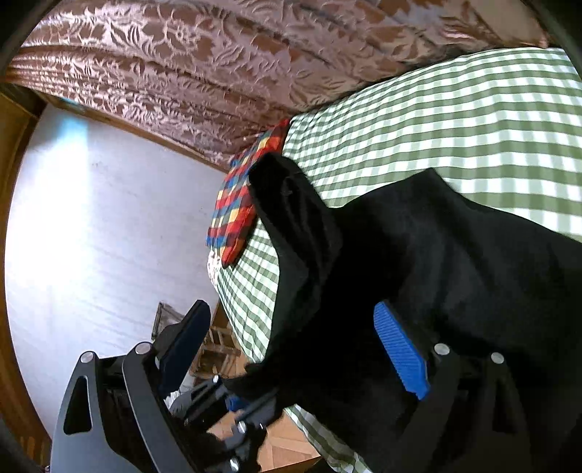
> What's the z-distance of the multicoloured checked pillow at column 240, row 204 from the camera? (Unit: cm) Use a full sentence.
The camera is separated from the multicoloured checked pillow at column 240, row 204 by 54.9 centimetres.
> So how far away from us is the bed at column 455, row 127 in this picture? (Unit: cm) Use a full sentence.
The depth of the bed at column 455, row 127 is 16.9 centimetres.
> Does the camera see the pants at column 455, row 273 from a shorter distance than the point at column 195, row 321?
Nope
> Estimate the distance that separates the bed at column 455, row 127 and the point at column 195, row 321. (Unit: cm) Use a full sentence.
The bed at column 455, row 127 and the point at column 195, row 321 sit about 28.4 centimetres from each other.
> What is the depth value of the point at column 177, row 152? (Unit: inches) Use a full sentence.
The range from the camera to the point at column 177, row 152 is 59.7 inches.
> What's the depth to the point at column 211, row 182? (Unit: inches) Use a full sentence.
Seen from the camera, the point at column 211, row 182 lies at a depth of 67.1 inches.
